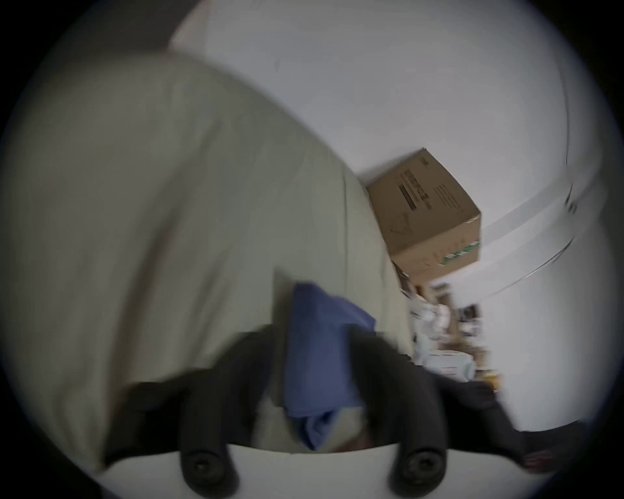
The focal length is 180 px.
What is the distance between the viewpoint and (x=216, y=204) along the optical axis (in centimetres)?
22.2

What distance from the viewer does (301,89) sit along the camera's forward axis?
0.687m

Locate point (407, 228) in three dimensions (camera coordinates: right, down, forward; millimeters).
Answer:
(471, -108, 833)

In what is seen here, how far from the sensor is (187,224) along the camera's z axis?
17.7cm

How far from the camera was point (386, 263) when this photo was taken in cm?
73.4

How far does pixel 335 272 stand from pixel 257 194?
8.43 inches

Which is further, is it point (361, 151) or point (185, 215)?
point (361, 151)

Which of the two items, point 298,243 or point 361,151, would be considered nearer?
point 298,243

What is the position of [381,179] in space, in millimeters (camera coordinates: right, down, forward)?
(451, -466, 1105)

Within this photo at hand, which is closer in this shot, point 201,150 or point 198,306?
point 198,306

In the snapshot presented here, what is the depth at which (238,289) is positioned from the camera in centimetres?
19.7

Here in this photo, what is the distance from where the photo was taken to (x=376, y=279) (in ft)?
1.835

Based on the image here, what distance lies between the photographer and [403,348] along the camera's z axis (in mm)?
554

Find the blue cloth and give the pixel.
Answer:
[317, 354]

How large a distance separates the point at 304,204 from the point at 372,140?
2.761ft

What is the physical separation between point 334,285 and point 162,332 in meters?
0.296

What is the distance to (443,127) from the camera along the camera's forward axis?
2.586ft

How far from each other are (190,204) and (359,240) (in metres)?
0.483
